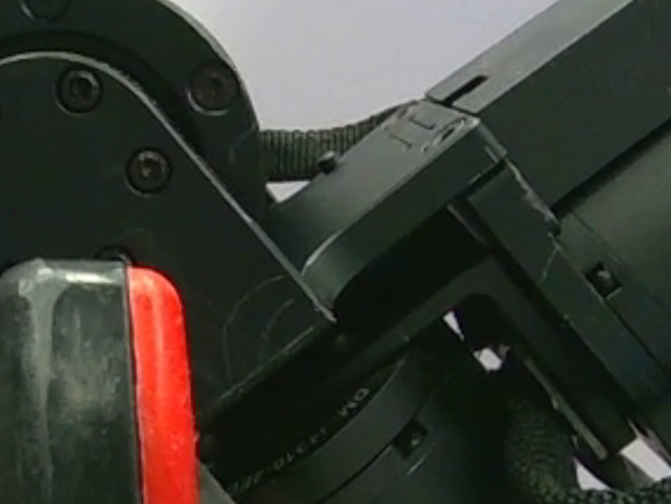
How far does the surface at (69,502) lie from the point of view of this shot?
About 2.9 inches
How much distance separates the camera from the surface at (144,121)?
About 5.1 inches
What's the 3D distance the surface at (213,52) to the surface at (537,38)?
About 2.1 inches
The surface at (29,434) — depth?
About 3.0 inches
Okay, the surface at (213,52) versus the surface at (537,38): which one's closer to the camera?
The surface at (213,52)
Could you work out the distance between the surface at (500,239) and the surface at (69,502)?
About 3.4 inches
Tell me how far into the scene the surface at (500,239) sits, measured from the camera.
About 5.8 inches
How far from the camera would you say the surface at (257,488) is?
About 6.0 inches
